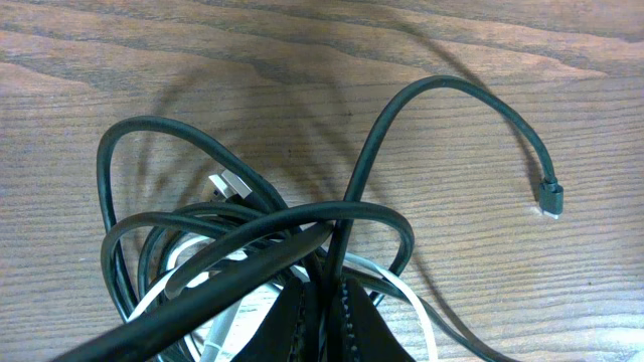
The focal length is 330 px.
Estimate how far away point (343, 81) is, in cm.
17.6
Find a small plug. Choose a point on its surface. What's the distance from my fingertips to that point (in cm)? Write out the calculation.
Where the fingertips would meet: at (321, 297), depth ≈ 9.5 cm
Small plug: at (550, 191), depth ≈ 19.6 cm
Forward = object depth - fingertip depth = 19.6 - 9.5 = 10.1 cm
Right of the fingertips ≈ 13.8 cm
Down from the fingertips ≈ -2.8 cm
Distance = √(forward² + right² + down²) = √(10.1² + 13.8² + (-2.8)²) = 17.3 cm
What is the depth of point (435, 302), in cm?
19.3
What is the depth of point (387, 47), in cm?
17.8
